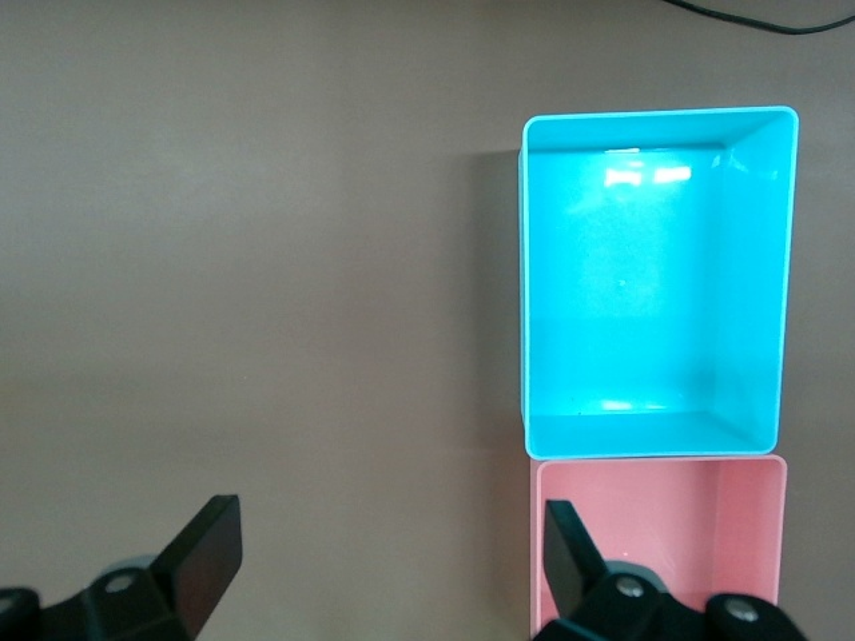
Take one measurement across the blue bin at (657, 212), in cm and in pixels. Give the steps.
Actual size ~ 31.7 cm
Opposite edges: (657, 112), (662, 454)
Apparent size = sqrt((662 - 657)**2 + (454 - 112)**2) = 342 px
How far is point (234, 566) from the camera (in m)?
0.145
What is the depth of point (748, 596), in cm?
9.9
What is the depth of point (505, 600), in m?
0.625
